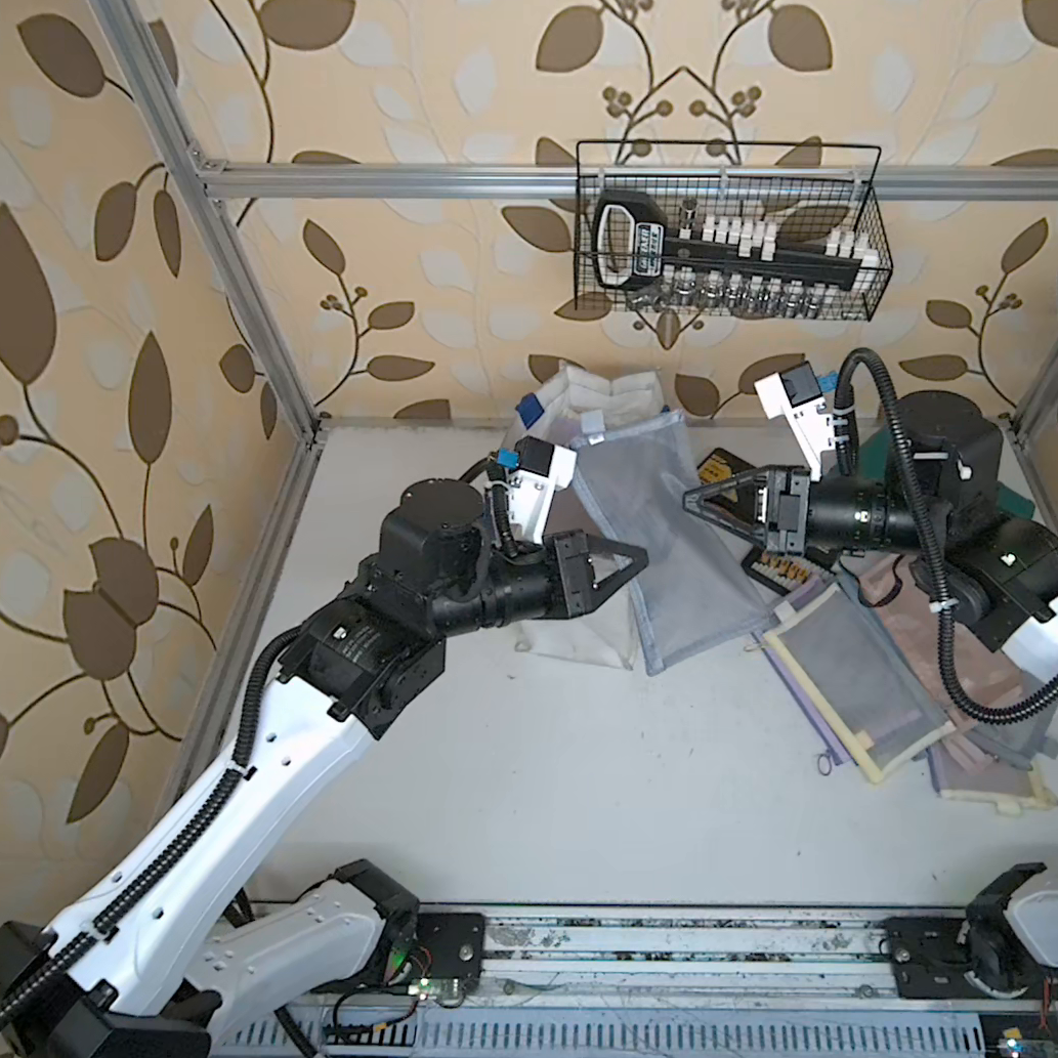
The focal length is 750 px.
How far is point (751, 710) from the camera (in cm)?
92.3
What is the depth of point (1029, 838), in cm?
83.5
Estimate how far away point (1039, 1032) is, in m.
0.71
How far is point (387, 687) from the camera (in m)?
0.48
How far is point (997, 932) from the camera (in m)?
0.65
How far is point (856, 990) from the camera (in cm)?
74.1
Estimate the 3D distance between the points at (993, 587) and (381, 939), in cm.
56.7
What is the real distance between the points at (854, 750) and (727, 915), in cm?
23.1
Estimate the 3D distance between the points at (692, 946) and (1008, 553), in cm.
52.9
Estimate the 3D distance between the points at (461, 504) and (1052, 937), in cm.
58.1
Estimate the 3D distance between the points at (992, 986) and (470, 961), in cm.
50.4
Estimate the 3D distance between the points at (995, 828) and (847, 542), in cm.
48.2
